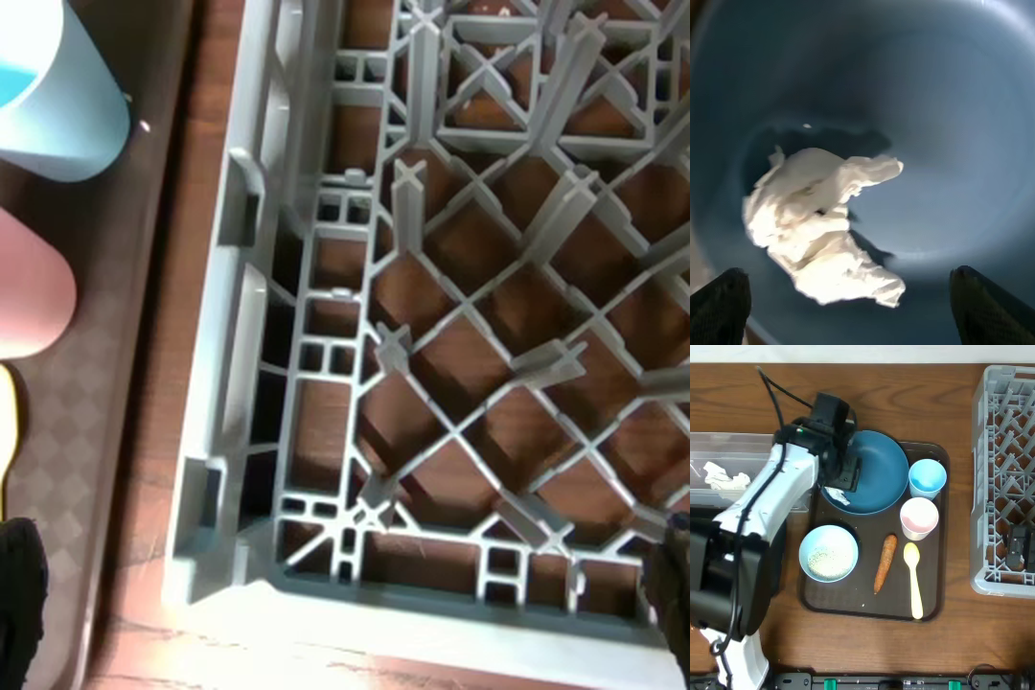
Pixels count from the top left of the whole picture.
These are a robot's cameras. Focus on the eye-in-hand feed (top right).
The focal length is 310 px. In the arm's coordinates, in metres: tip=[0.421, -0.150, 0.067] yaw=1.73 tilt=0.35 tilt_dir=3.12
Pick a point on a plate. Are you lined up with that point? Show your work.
Plate: at (998, 143)
Where the gripper would land: (839, 242)
Error right in the image ≈ 0.085 m
Error up in the image ≈ 0.042 m
Image right, in the arm's axes = (cos(yaw), sin(yaw)) = (cos(1.73), sin(1.73)) = (-0.159, 0.987)
Image up, in the arm's axes = (-sin(yaw), cos(yaw)) = (-0.987, -0.159)
Move = error right × image right + error up × image up = 0.085 × (-0.159, 0.987) + 0.042 × (-0.987, -0.159) = (-0.055, 0.077) m
Target = tip + move = (0.421, -0.150) + (-0.055, 0.077) = (0.366, -0.073) m
Distance to move = √((-0.055)² + 0.077²) = 0.095 m
Lined up (within 0.02 m)? 0.095 ≥ 0.02, so no
